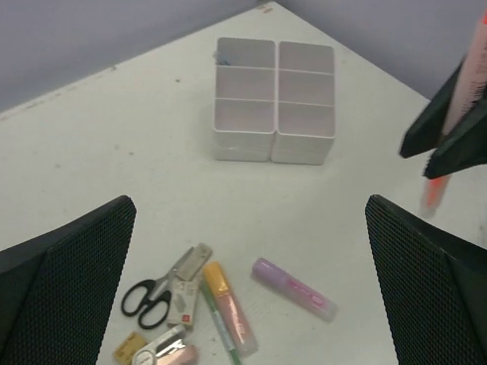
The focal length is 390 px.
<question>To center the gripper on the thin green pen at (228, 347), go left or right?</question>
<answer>From what I can see, left.</answer>
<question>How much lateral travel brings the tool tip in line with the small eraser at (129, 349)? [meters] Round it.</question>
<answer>About 0.14 m left.</answer>
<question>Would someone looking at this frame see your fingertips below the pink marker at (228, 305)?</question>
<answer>No.</answer>
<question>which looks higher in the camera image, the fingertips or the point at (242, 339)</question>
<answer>In the camera image, the fingertips appear higher than the point at (242, 339).</answer>
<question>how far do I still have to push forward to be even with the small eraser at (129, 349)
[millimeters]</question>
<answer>46 mm ahead.</answer>
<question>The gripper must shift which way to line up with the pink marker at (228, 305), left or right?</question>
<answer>Should be left.</answer>
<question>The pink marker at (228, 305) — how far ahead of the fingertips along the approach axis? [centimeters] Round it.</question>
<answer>The pink marker at (228, 305): 10 cm.</answer>
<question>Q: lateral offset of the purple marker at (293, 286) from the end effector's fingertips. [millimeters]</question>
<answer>Probably 43 mm right.</answer>
